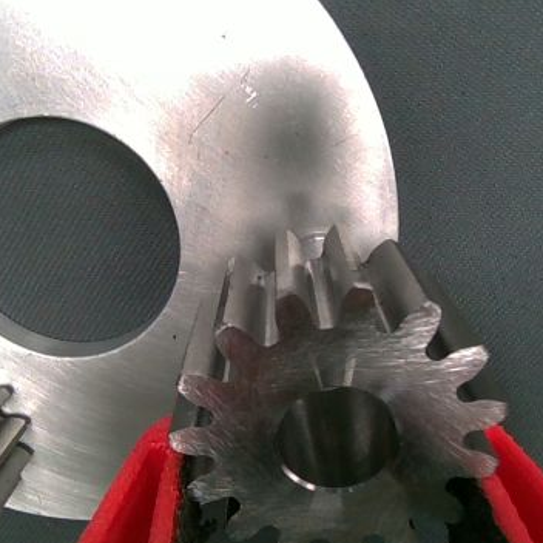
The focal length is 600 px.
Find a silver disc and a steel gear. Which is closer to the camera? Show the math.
Silver disc: at (138, 19), depth ≈ 10.7 cm
Steel gear: at (332, 431), depth ≈ 7.4 cm
Depths: 7.4 < 10.7
Closer to the camera: steel gear
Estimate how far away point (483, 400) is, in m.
0.07
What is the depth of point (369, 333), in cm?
6.8
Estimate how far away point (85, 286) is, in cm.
12.9
